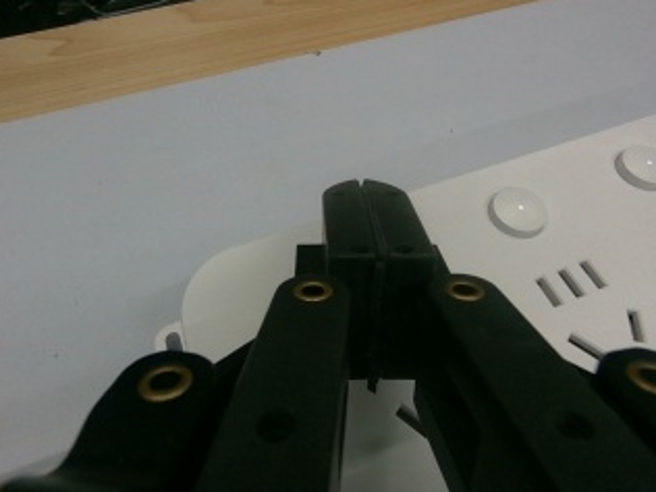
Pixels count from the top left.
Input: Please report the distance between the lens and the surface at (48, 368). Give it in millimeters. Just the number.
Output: 129
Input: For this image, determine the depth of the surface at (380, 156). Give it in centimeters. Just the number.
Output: 17.2
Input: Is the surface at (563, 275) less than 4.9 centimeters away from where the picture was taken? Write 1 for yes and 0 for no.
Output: 0
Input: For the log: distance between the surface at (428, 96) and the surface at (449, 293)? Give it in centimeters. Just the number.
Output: 13.7
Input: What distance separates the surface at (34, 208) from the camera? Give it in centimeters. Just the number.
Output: 15.9
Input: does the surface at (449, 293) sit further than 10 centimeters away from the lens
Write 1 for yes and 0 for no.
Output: 0
